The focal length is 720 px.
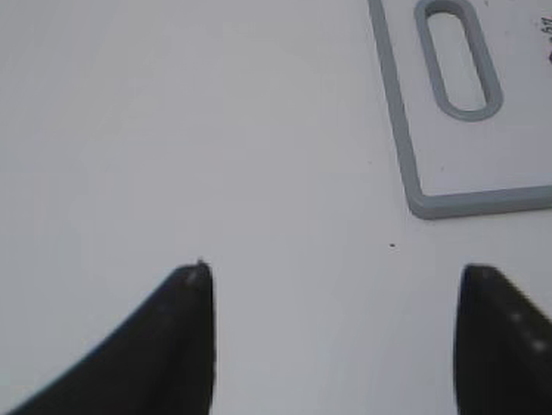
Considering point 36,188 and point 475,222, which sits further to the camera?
point 36,188

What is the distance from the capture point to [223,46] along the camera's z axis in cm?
47.5

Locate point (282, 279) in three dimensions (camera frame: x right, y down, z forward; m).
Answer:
(0.004, 0.037, 0.379)

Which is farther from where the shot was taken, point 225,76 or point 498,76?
point 225,76

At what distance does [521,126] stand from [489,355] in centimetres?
33.4

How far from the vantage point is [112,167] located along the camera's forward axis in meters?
0.428

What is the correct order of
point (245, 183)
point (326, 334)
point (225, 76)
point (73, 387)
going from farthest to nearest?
1. point (225, 76)
2. point (245, 183)
3. point (326, 334)
4. point (73, 387)

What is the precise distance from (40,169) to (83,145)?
2.7 cm

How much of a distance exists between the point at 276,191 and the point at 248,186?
0.65 inches

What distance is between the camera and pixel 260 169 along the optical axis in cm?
41.7

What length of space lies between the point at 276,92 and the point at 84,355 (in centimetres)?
18.7

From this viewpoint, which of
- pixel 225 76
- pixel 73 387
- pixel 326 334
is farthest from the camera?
pixel 225 76

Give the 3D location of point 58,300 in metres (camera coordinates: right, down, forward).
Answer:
(-0.110, 0.046, 0.385)

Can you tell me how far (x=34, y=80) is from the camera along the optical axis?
47.3cm

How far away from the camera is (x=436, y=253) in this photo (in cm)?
37.8

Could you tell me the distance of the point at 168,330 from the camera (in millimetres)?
97

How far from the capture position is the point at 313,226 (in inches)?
15.49

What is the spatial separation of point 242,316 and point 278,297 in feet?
0.065

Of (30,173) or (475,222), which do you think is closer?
(475,222)

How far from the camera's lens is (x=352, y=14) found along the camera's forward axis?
481 millimetres

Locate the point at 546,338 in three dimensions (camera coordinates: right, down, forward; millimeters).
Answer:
(34, 17, 93)

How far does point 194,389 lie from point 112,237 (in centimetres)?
30.4

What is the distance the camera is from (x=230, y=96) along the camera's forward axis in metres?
0.450
